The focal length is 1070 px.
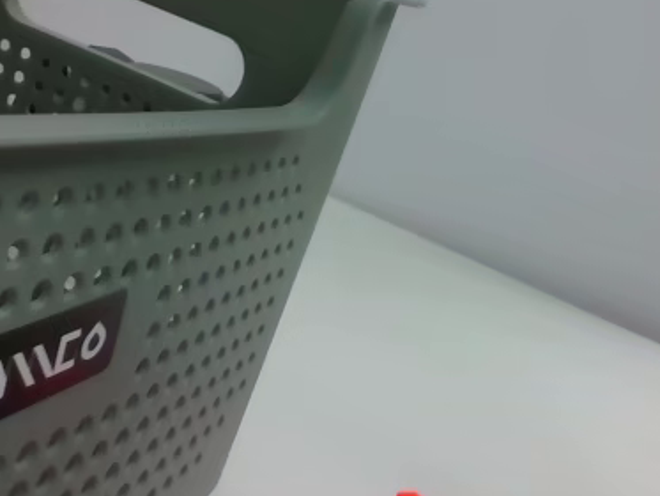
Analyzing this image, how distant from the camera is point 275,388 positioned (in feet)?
1.671

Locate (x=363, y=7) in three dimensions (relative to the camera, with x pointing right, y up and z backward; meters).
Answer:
(0.009, 0.066, -0.296)

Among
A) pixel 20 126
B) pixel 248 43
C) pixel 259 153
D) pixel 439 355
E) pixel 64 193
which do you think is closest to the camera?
pixel 20 126

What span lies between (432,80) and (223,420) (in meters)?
0.563

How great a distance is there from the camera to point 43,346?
0.734 feet

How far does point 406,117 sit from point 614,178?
17.0 centimetres

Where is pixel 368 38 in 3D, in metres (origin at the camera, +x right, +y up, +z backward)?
(0.011, 0.060, -0.305)

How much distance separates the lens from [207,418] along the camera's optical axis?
33.4 cm

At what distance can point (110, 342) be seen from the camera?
0.818 feet

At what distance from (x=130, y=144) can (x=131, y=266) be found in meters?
0.045

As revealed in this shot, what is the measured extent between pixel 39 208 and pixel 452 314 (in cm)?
52.5

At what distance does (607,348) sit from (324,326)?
9.49 inches

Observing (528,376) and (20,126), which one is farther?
(528,376)

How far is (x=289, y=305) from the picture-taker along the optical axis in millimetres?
622

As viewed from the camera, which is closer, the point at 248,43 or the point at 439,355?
the point at 248,43

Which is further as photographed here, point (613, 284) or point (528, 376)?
point (613, 284)

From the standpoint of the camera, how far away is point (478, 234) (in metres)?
0.879

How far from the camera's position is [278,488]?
42.5 centimetres

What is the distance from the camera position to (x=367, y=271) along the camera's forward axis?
0.735 m

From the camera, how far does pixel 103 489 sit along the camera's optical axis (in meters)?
0.278

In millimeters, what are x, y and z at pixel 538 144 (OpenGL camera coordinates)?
(164, 82, -853)

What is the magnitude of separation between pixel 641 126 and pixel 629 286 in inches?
4.88

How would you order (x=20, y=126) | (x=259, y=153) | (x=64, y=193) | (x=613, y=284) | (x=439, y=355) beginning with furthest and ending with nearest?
(x=613, y=284) → (x=439, y=355) → (x=259, y=153) → (x=64, y=193) → (x=20, y=126)
